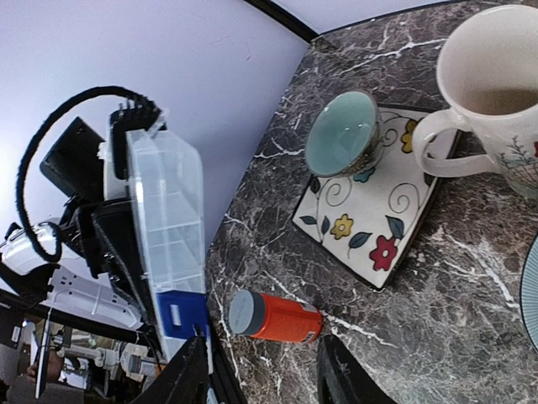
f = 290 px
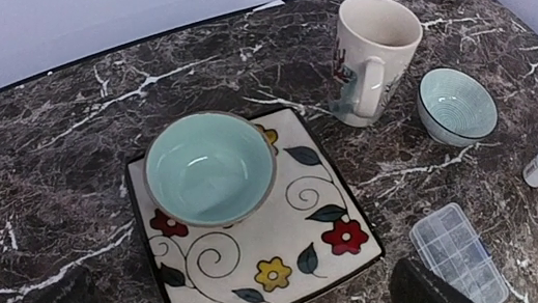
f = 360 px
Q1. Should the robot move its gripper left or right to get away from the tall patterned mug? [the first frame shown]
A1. Left

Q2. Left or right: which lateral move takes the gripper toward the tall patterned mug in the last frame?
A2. Right

